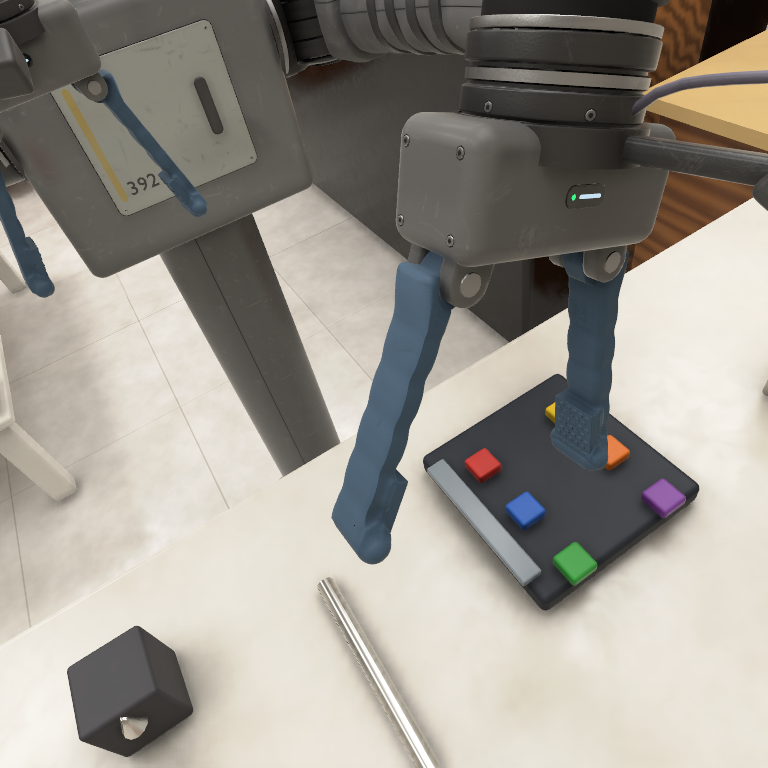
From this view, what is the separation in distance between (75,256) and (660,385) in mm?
2973

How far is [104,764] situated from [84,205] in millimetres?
560

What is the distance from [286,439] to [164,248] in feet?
1.595

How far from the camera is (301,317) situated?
7.336 ft

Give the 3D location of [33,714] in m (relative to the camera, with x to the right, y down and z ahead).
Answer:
(-0.301, 0.284, 0.490)

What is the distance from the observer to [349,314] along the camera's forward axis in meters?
2.199

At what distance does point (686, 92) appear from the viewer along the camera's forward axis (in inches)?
48.88

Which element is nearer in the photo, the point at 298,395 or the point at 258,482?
the point at 298,395

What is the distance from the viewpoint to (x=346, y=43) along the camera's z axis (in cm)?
64.7

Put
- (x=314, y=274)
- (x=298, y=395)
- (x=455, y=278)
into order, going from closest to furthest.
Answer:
(x=455, y=278), (x=298, y=395), (x=314, y=274)

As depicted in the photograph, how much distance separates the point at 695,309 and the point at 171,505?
154.9cm

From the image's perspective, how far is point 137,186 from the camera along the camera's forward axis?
670 mm

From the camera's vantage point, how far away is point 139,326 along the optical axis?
2.377m

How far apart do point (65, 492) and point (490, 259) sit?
197.4cm

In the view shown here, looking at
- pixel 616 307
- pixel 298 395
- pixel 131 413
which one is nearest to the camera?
pixel 616 307

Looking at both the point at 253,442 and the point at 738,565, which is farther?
the point at 253,442

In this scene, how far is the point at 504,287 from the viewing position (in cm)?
178.1

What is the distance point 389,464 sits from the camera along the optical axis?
0.742 feet

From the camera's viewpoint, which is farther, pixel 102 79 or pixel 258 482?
pixel 258 482

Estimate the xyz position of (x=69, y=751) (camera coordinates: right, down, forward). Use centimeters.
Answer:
(-25.7, 30.0, 46.6)

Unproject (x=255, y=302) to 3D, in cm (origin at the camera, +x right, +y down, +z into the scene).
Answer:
(-20.0, -12.7, 88.6)

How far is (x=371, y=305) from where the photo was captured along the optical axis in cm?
221.2

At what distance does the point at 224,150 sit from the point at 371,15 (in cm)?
23.2
